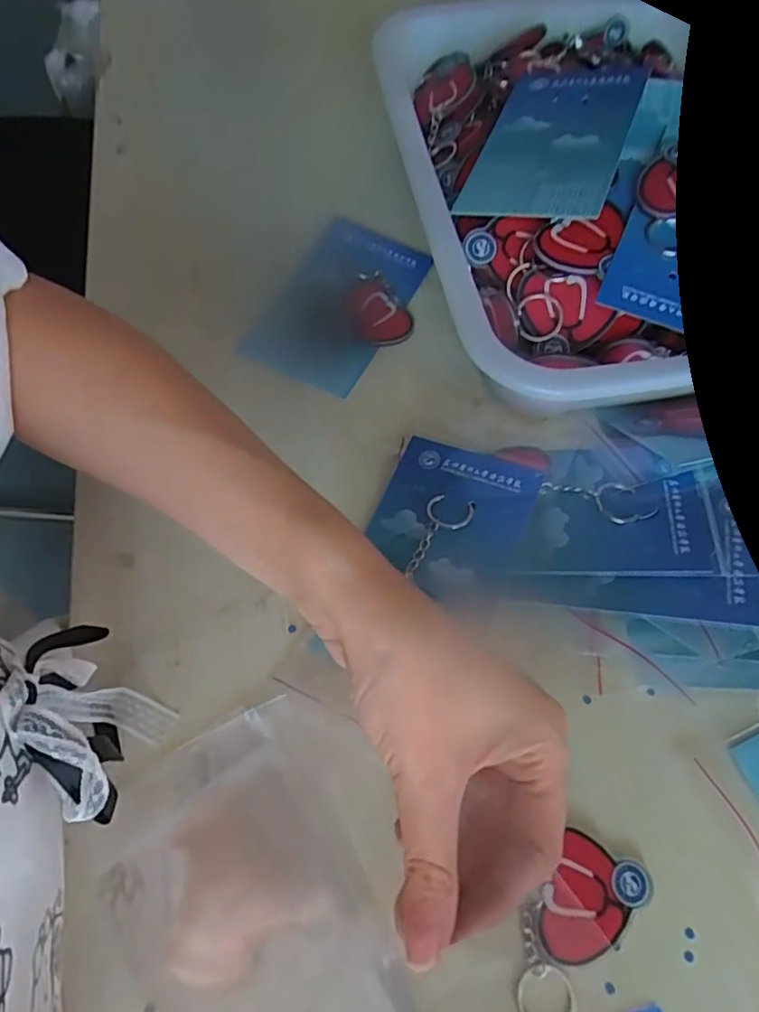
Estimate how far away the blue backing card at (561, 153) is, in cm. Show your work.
Endpoints: (451, 214), (647, 70)
Actual span ~ 13.5 cm
Apparent span = sqrt((647 - 451)**2 + (214 - 70)**2) = 243 px
Focal length ~ 610 px
Distance from the camera = focal length * actual span / apparent span = 610 * 13.5 / 243 = 33.9 cm
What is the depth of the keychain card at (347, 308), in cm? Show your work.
Endpoints: (398, 241), (293, 379)
Actual span ~ 11.2 cm
Apparent span = sqrt((398 - 293)**2 + (379 - 241)**2) = 173 px
Distance from the camera = focal length * actual span / apparent span = 610 * 11.2 / 173 = 39.5 cm
